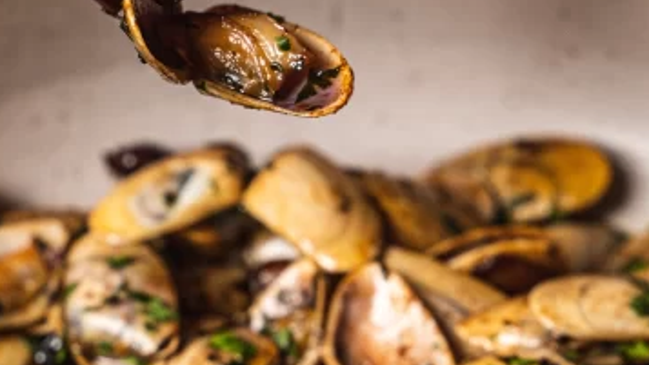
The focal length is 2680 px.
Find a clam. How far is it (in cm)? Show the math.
Pixel: (239, 55)
Endpoints: (124, 17), (351, 91)
Apparent size = sqrt((351 - 124)^2 + (91 - 17)^2) = 239 px
Actual size ≈ 2.9 cm
Distance = focal length * actual size / apparent size = 2680 * 2.9 / 239 = 32.5 cm
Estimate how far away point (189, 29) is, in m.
0.327
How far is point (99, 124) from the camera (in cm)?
40.9
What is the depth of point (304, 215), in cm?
37.3
